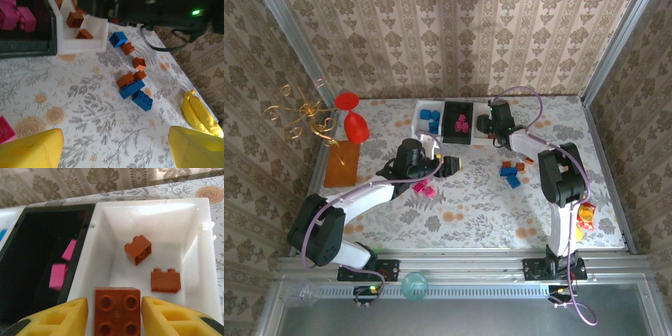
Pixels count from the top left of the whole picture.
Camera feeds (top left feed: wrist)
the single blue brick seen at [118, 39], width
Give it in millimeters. 48 mm
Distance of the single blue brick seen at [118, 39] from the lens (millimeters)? 394 mm
